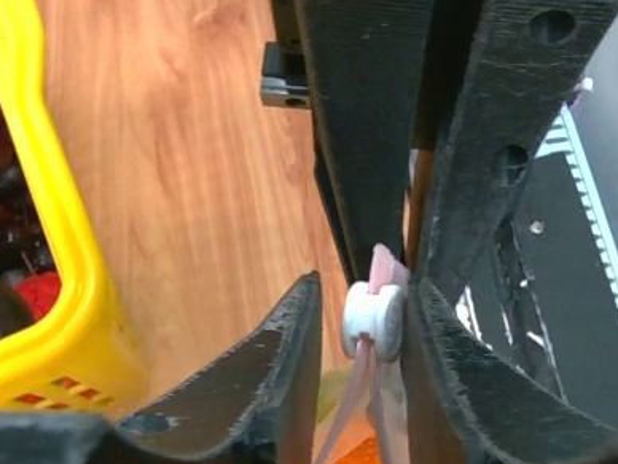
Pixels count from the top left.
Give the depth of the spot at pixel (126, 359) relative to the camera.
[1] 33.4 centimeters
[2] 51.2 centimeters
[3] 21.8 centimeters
1
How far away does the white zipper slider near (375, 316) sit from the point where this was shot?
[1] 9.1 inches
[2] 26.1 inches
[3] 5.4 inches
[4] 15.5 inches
3
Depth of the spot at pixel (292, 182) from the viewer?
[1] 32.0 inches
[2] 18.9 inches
2
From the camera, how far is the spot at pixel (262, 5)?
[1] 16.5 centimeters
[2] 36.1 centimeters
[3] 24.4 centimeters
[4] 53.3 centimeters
4
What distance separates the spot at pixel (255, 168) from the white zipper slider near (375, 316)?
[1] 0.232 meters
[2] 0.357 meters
2
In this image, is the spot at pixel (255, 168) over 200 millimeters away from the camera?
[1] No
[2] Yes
2
